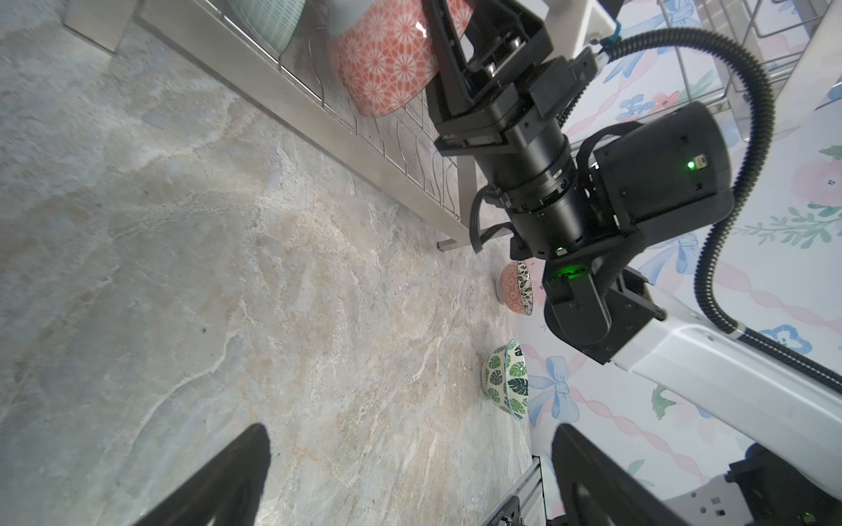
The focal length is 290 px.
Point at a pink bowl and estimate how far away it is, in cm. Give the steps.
Location: (381, 53)
Opposite edges: (341, 81), (426, 31)
Span in the image = sqrt((426 - 341)^2 + (81 - 31)^2) = 99 px
Real span ≈ 6.2 cm
Distance = focal length * real span / span in the image = 290 * 6.2 / 99 = 18.2 cm
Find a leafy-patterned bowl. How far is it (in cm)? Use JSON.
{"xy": [504, 371], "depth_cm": 46.1}
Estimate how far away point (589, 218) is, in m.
0.222
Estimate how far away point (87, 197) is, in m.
0.148
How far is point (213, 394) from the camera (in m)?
0.179
